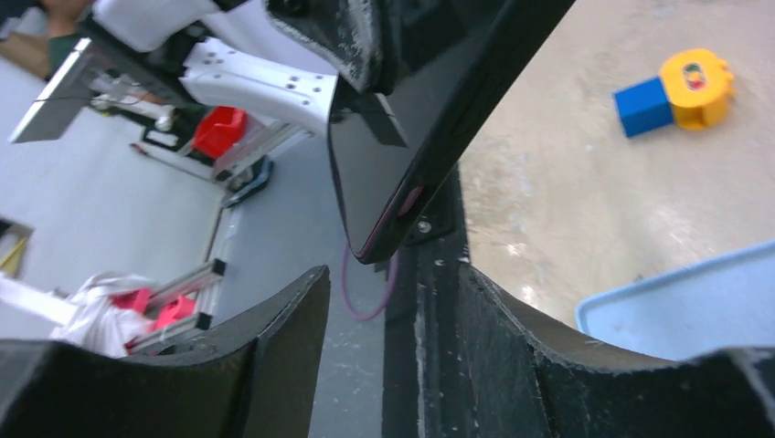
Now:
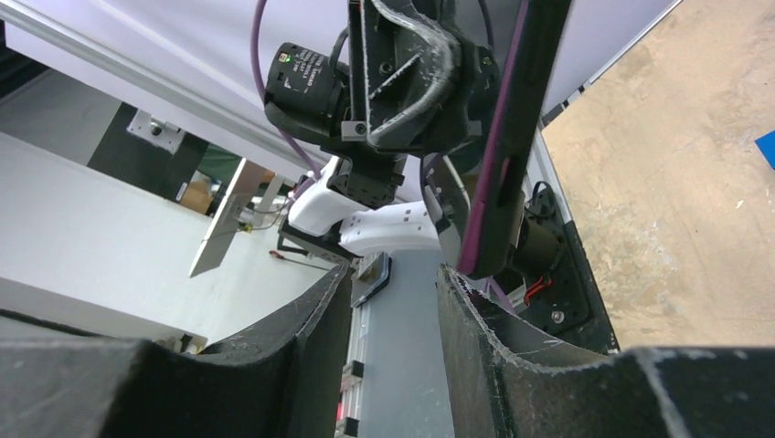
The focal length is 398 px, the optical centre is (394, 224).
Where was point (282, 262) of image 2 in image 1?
[146, 159]
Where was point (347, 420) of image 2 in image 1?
[200, 315]
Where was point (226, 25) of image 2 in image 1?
out of view
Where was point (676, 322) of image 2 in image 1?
[518, 238]
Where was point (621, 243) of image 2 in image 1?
[492, 169]
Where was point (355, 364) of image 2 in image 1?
[216, 262]
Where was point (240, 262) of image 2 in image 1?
[90, 148]
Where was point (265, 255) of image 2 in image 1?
[124, 147]
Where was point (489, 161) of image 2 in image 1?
moved
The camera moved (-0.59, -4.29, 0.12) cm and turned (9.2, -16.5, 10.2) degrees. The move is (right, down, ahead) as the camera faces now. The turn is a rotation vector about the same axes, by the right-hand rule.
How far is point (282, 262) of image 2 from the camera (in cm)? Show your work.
In image 1: (146, 159)
Lens distortion: small
With the camera's turn undone = (146, 159) rotated by (-9.2, 16.5, -10.2) degrees = (284, 257)
Parallax in y = 257 - 262 = -5 px, too small to triangulate
Estimated depth ≈ 301.6 cm
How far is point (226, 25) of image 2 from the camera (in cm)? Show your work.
In image 1: out of view, so can't triangulate
Estimated depth ≈ 65.0 cm
